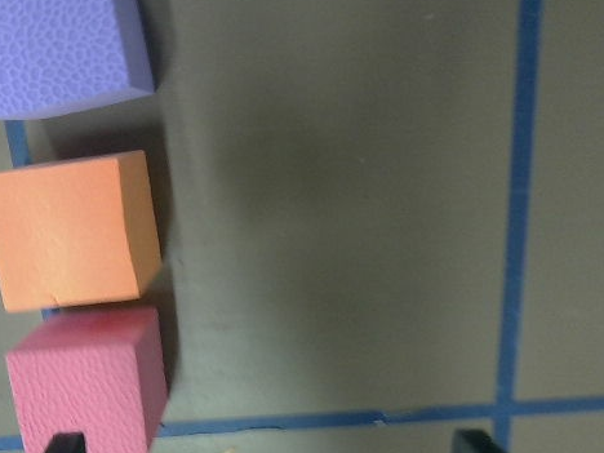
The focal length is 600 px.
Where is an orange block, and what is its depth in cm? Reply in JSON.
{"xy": [72, 229], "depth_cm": 25.0}
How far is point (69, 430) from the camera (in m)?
0.285
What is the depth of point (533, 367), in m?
0.319
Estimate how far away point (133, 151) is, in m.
0.296
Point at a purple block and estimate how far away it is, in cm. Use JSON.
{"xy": [49, 52], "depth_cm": 22.4}
